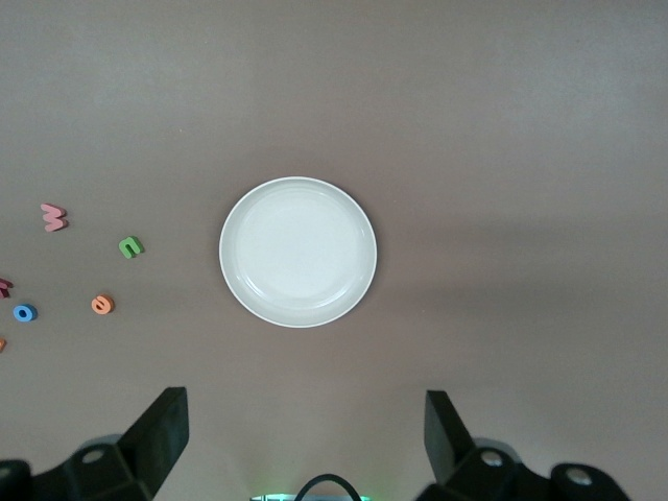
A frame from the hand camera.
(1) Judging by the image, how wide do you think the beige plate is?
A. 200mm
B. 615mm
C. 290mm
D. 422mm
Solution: A
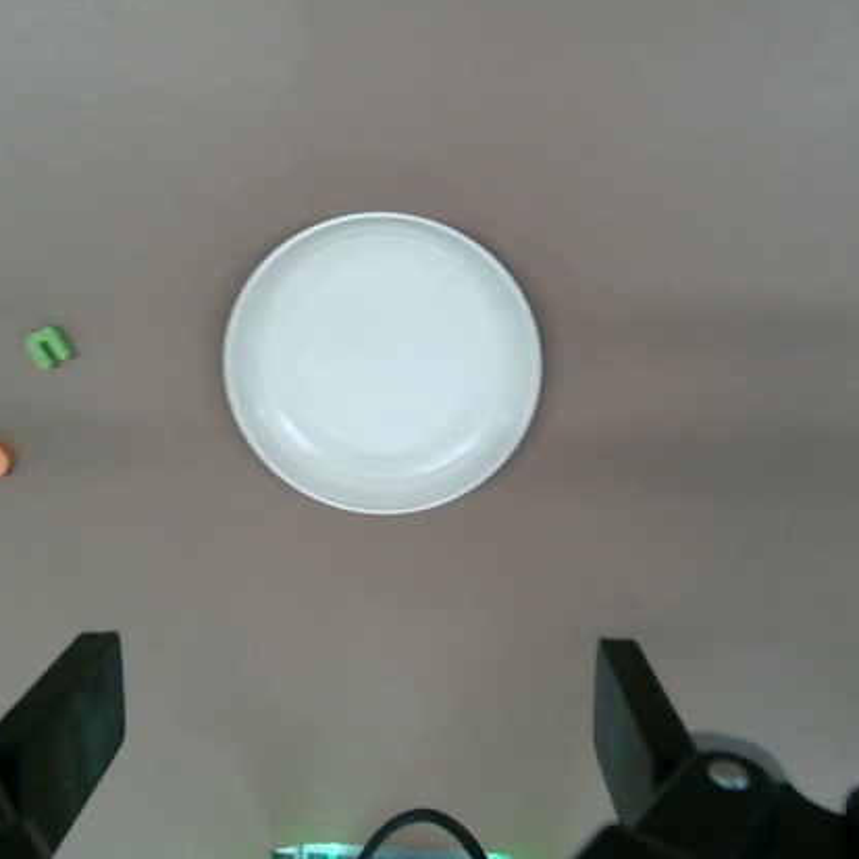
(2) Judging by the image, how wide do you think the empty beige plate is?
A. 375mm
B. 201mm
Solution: B
